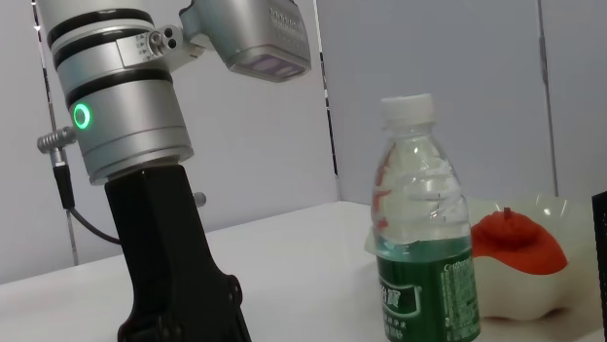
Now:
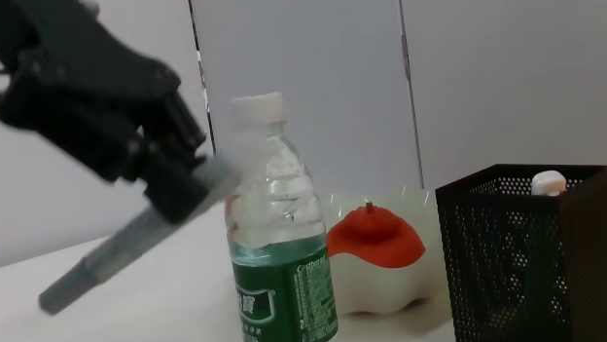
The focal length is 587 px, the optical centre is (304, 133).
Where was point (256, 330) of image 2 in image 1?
[400, 324]
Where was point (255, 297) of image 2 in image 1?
[400, 292]
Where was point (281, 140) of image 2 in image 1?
[429, 141]
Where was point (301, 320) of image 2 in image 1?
[446, 317]
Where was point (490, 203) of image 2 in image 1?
out of view
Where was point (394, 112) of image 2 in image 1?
[527, 117]
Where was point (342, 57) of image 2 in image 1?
[472, 60]
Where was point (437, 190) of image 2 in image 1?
[593, 197]
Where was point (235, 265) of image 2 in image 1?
[381, 259]
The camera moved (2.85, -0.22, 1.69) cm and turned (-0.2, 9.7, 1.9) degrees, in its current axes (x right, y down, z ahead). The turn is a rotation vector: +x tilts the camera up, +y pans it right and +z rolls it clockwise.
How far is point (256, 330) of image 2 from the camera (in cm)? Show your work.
In image 1: (400, 324)
Lens distortion: small
Corrected for the turn = (400, 324) rotated by (0.2, -9.7, -1.9) degrees = (306, 317)
Disparity in x = 306 − 256 = 50 px
Pixels from centre = 306 − 304 = 2 px
Depth = (focal length × move right − pixels from centre × move ahead) ÷ disparity = (587 × 2.85 − 2 × 1.69) ÷ 50 = (1672.95 − 3.38) ÷ 50 = 1669.57 ÷ 50 = 33.4 cm
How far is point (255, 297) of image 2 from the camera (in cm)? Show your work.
In image 1: (400, 292)
Lens distortion: small
Corrected for the turn = (400, 292) rotated by (0.2, -9.7, -1.9) degrees = (305, 286)
Disparity in x = 305 − 255 = 50 px
Pixels from centre = 305 − 304 = 1 px
Depth = (focal length × move right − pixels from centre × move ahead) ÷ disparity = (587 × 2.85 − 1 × 1.69) ÷ 50 = (1672.95 − 1.69) ÷ 50 = 1671.26 ÷ 50 = 33.4 cm
